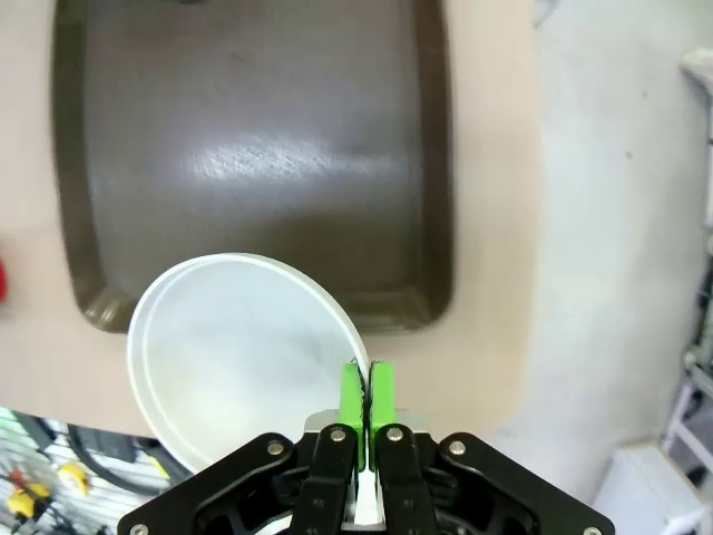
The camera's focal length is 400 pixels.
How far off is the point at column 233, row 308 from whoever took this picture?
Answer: 17.0cm
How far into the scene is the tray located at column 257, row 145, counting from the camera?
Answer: 25.6cm
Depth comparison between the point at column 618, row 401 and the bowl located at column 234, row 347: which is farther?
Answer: the point at column 618, row 401
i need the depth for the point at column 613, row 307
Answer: 125.9cm
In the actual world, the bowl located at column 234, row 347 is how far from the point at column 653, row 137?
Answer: 147.4cm
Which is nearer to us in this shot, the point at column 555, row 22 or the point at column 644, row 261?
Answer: the point at column 555, row 22
